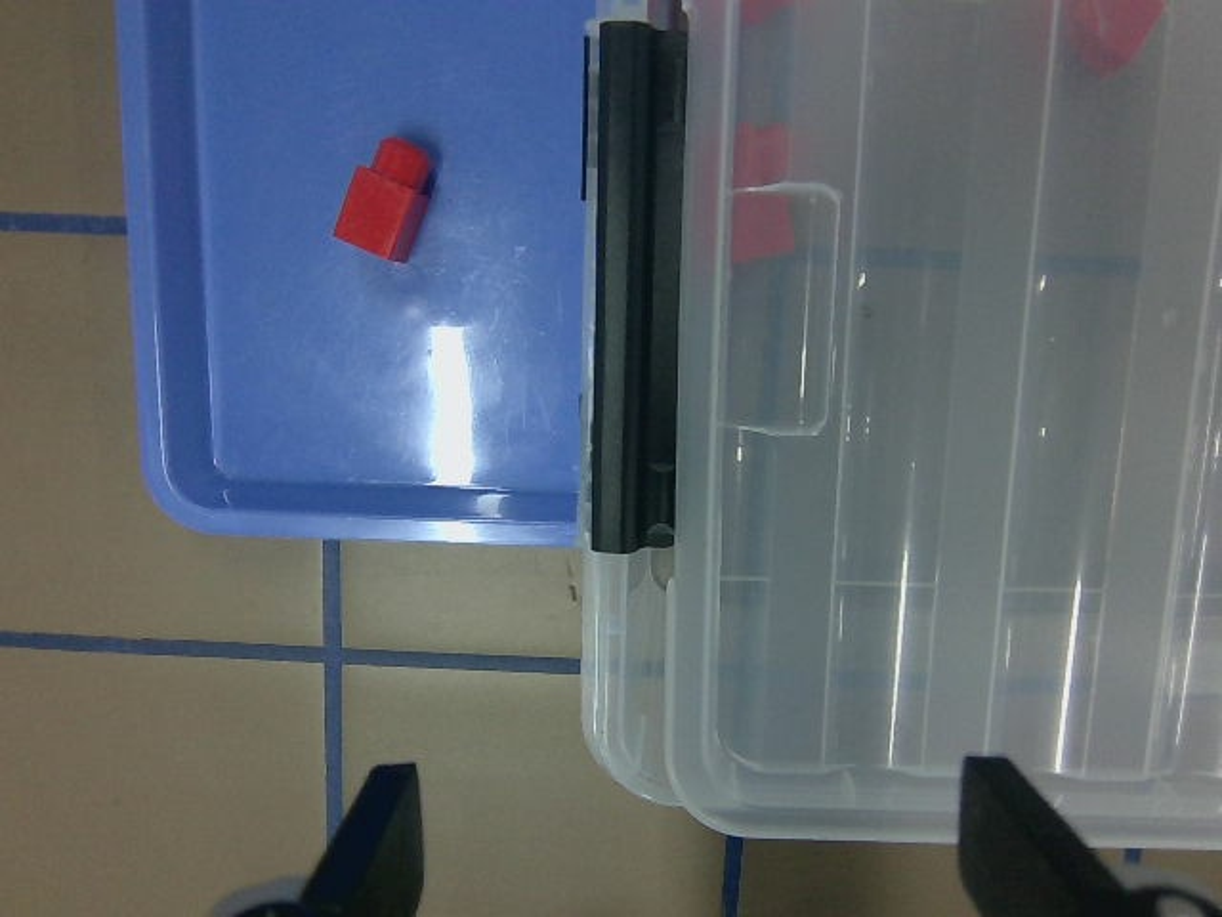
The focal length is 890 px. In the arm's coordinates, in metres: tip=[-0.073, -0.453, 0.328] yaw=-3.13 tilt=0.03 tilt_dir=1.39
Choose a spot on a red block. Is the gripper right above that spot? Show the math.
Red block: pixel (379, 220)
Spot straight below the gripper: (656, 554)
Offset right in the picture ≈ -0.129 m
Offset up in the picture ≈ 0.138 m
Picture right, in the arm's axes = (cos(yaw), sin(yaw)) = (cos(-3.13), sin(-3.13)) = (-1.000, -0.012)
Picture up, in the arm's axes = (-sin(yaw), cos(yaw)) = (0.012, -1.000)
Move = offset right · picture right + offset up · picture up = -0.129 · (-1.000, -0.012) + 0.138 · (0.012, -1.000) = (0.131, -0.136) m
Target = tip + move = (-0.073, -0.453) + (0.131, -0.136) = (0.058, -0.589) m
Distance to move = √(0.131² + (-0.136)²) = 0.189 m
Lined up (within 0.02 m)? 0.189 ≥ 0.02, so no
